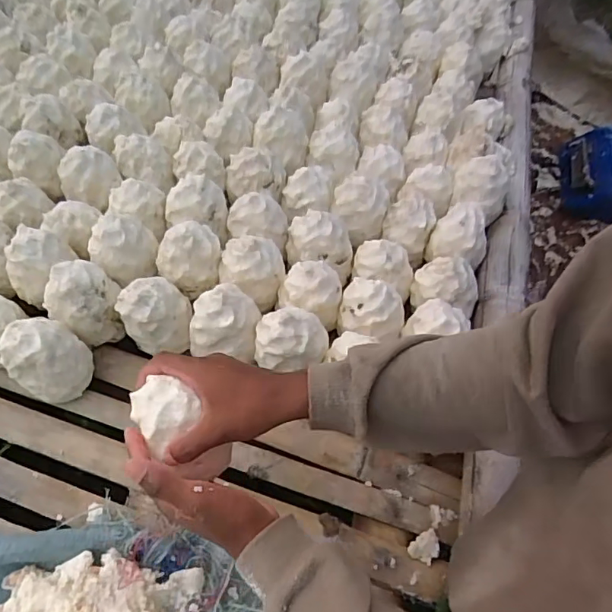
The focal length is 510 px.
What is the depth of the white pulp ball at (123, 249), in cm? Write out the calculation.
Opposite edges: (95, 223), (154, 273)
Actual span: about 10.2 cm
Apparent span = sqrt((154 - 95)^2 + (273 - 223)^2) = 77 px
Depth = focal length * actual span / apparent span = 510 * 10.2 / 77 = 67.6 cm
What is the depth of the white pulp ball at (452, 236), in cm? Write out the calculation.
Opposite edges: (474, 203), (474, 270)
Actual span: about 9.6 cm
Apparent span = 270 - 203 = 67 px
Depth = focal length * actual span / apparent span = 510 * 9.6 / 67 = 73.1 cm
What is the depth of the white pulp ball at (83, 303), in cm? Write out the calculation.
Opposite edges: (90, 262), (90, 347)
Actual span: about 10.8 cm
Apparent span = 347 - 262 = 85 px
Depth = focal length * actual span / apparent span = 510 * 10.8 / 85 = 64.8 cm
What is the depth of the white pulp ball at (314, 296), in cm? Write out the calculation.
Opposite edges: (281, 284), (338, 313)
Actual span: about 8.4 cm
Apparent span = sqrt((338 - 281)^2 + (313 - 284)^2) = 64 px
Depth = focal length * actual span / apparent span = 510 * 8.4 / 64 = 66.9 cm
